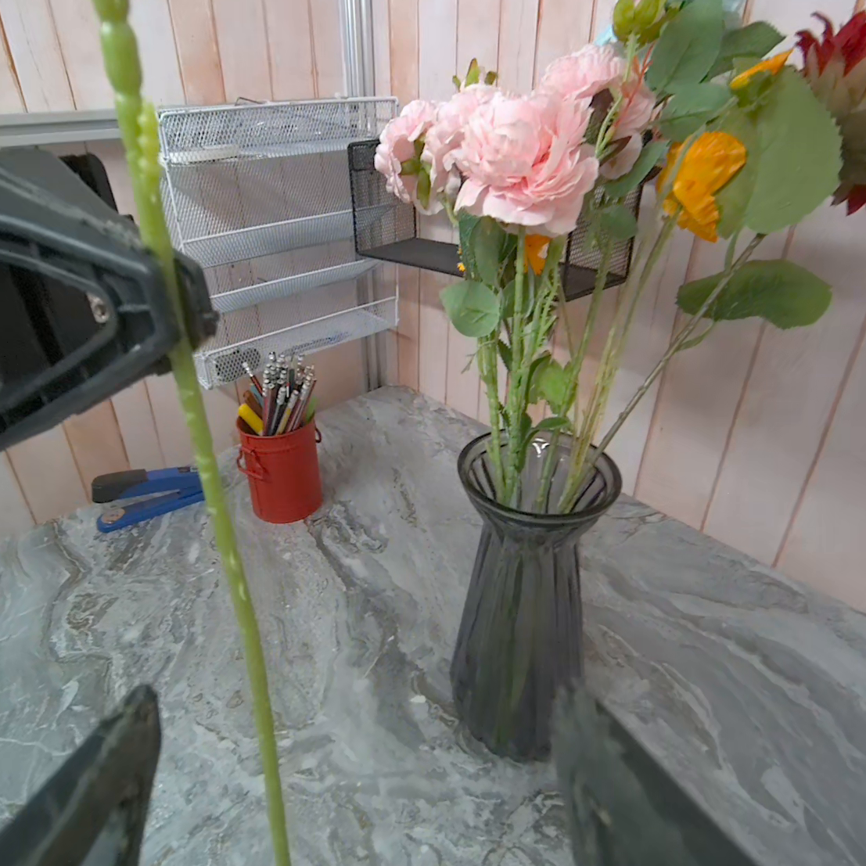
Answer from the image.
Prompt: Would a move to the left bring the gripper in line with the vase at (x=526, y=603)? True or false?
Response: False

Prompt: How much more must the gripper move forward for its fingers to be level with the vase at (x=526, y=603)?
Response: 0.194 m

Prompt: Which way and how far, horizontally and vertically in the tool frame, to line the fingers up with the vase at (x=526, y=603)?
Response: Right: 0.107 m, down: 0.169 m

